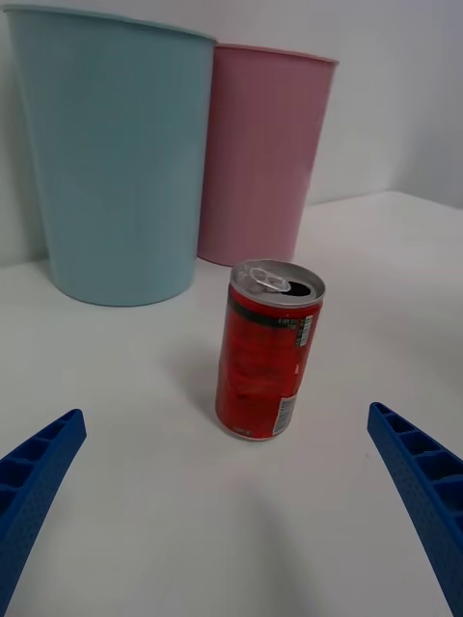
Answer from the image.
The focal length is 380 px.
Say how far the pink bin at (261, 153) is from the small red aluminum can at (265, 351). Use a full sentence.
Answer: The distance of the pink bin at (261, 153) from the small red aluminum can at (265, 351) is about 10.3 inches.
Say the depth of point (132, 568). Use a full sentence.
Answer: Point (132, 568) sits 6.7 inches from the camera.
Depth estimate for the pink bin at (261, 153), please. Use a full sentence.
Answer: The distance between the lens and the pink bin at (261, 153) is 15.2 inches.
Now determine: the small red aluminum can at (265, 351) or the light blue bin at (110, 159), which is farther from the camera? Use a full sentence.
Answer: Of the two, the small red aluminum can at (265, 351) and the light blue bin at (110, 159), the farther is the light blue bin.
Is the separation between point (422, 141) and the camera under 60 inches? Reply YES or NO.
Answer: YES.
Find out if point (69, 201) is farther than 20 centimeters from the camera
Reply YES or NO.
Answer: YES.
